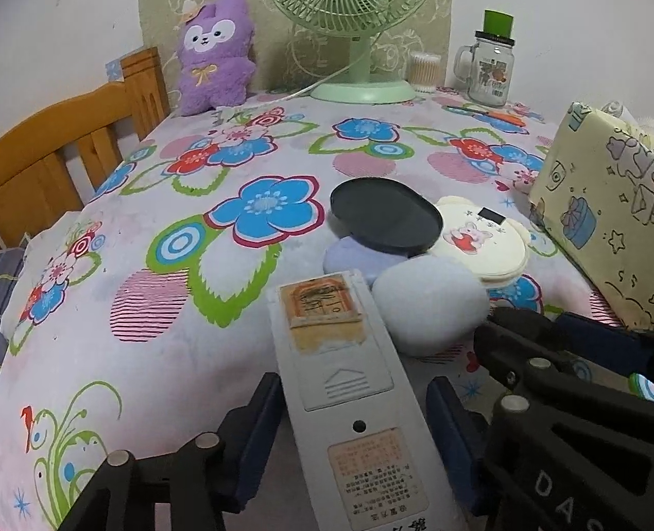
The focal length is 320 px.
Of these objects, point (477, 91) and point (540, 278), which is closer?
point (540, 278)

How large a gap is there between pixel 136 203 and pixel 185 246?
10.8 cm

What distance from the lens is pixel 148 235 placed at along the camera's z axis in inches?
8.26

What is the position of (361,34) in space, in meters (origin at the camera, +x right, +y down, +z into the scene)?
(0.038, -0.316, 0.345)

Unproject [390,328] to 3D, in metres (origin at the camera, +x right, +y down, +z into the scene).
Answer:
(0.025, 0.025, 0.121)

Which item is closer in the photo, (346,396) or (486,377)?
(346,396)

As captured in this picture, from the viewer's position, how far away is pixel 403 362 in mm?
128

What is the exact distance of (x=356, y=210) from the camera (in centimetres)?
18.4

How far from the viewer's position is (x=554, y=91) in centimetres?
54.7

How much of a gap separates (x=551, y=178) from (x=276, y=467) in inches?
9.20

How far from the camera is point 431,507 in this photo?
0.069 m

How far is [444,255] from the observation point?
0.485 ft

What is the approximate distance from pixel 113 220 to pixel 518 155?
1.368ft

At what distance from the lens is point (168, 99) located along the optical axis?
506 millimetres

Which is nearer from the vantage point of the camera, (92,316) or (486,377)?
(486,377)

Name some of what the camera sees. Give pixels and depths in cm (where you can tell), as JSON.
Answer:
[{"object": "white remote", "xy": [355, 434], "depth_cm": 8.9}, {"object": "glass jar", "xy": [492, 68]}, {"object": "purple plush", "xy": [216, 55], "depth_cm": 40.1}]

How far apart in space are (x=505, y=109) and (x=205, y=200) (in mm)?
529

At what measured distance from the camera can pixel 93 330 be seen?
0.490ft
